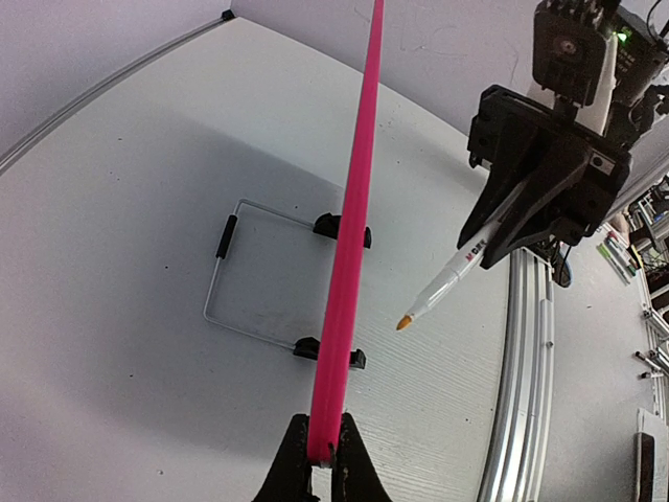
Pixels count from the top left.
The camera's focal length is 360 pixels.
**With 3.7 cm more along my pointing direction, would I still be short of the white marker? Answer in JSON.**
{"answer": true}

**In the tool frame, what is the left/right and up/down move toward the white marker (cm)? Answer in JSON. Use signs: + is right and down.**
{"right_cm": 5.2, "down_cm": -1.3}

